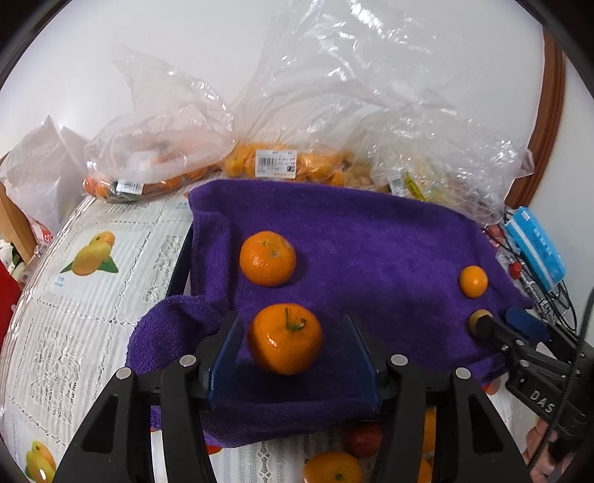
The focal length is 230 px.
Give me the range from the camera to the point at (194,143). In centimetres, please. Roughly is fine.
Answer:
18 cm from the camera.
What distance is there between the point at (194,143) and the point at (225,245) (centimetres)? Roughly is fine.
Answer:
11 cm
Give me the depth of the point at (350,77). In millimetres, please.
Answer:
The camera is 102 mm from the point at (350,77).
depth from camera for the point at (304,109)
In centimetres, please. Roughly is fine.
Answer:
Close to 20 cm.
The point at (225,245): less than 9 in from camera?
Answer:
Yes.
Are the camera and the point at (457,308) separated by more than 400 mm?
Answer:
No.
